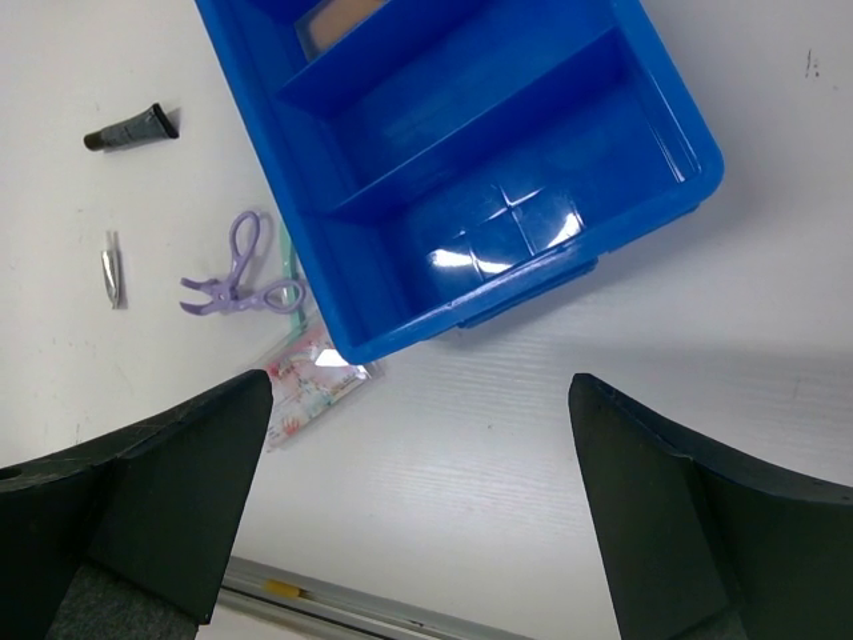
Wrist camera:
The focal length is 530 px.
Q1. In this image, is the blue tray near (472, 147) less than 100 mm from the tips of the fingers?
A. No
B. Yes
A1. A. No

